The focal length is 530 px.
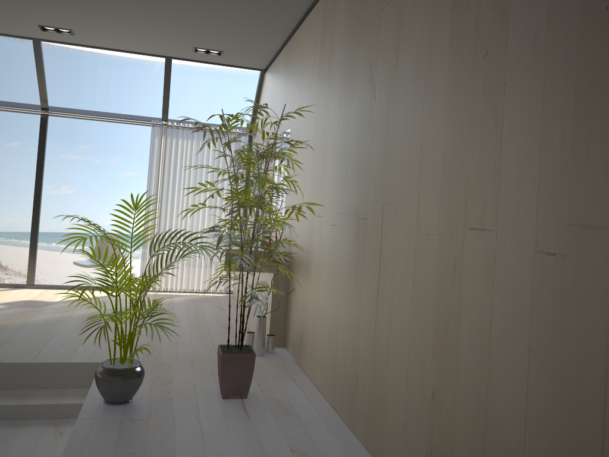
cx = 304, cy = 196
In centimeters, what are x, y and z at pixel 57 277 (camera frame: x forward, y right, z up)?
(1554, -729, -238)

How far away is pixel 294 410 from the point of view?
2930mm

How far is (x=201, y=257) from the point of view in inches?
257

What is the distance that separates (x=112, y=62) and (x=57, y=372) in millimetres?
14356

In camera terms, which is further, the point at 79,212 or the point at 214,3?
the point at 79,212

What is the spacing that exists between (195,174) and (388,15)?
433cm

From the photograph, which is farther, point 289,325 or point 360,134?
point 289,325

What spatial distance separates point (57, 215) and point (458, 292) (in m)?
15.8

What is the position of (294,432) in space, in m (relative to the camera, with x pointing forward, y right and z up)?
(2.63, -0.05, -1.18)

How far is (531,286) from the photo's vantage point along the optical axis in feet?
4.82

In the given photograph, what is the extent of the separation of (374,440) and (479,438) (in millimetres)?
879

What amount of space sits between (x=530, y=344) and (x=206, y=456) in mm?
1545

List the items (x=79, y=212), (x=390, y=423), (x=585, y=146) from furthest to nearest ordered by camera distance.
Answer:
(x=79, y=212) → (x=390, y=423) → (x=585, y=146)

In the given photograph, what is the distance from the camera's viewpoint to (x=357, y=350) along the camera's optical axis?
2716mm

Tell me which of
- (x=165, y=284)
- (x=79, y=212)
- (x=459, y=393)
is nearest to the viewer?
(x=459, y=393)

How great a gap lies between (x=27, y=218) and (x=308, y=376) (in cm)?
1413

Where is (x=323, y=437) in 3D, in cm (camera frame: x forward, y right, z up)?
(260, 9, -119)

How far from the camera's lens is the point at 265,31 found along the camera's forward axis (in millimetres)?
4881

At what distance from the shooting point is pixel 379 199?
258 cm

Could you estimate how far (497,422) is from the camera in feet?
5.16

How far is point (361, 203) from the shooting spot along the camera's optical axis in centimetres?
281

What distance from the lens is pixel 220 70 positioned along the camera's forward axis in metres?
16.8

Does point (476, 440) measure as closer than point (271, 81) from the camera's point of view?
Yes
